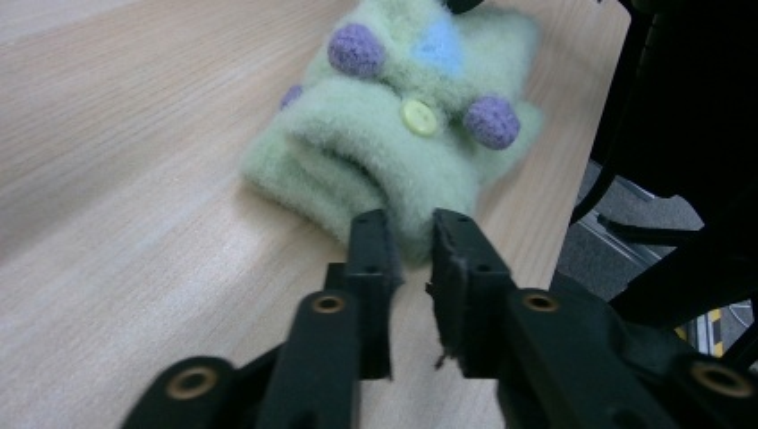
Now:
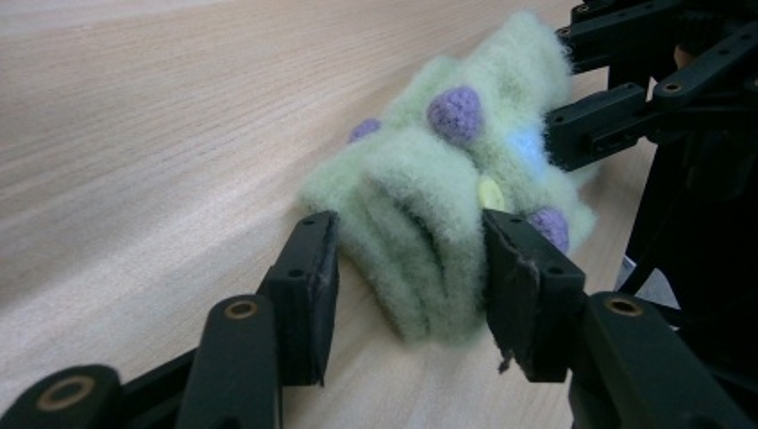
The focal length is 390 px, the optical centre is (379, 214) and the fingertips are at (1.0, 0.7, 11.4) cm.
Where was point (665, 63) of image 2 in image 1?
out of view
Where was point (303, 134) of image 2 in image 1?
[233, 107]
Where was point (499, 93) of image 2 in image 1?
[388, 18]
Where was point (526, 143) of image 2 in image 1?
[431, 47]
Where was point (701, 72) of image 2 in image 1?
out of view
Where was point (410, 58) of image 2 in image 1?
[336, 18]
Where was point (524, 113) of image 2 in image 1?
[418, 18]
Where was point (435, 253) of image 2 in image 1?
[377, 187]
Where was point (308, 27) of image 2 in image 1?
[227, 8]
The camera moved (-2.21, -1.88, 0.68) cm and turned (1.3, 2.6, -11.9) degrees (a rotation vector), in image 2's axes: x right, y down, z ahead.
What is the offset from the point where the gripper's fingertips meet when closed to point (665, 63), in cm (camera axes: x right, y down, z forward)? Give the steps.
Same point in image 1: out of view, so can't triangulate
Estimated depth ~ 17.6 cm
Right of the camera ~ 13.1 cm
Down from the camera ~ -6.9 cm
From the fingertips = (right, down, depth) - fingertips = (13.1, -6.9, 17.6) - (1.0, 0.7, 11.4) = (12.1, -7.6, 6.2) cm
Between the fingers? no
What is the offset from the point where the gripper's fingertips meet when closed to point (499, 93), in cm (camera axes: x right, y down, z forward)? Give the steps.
Same point in image 1: (388, 18)
Lens distortion: small
Without the rotation = (388, 18) rotated by (-1.3, -2.6, 11.9) degrees = (409, 33)
Parallax in x = 409 - 499 = -90 px
Pixels from centre = 409 - 379 = 30 px
Depth = (focal length * move right - pixels from centre * move ahead) / parallax = (390 * (-2.21) - 30 * 0.68) / (-90) = (-861.9 - 20.4) / (-90) = -882.3 / (-90) = 9.8 cm
Right of the camera = (x - centre x) * depth / focal length = (499 - 379) * 9.8 / 390 = 3.0 cm
Down from the camera = (y - centre y) * depth / focal length = (93 - 214) * 9.8 / 390 = -3.0 cm
From the fingertips = (right, down, depth) - fingertips = (3.0, -3.0, 9.8) - (1.0, 0.7, 11.4) = (2.0, -3.7, -1.6) cm
Between the fingers? no
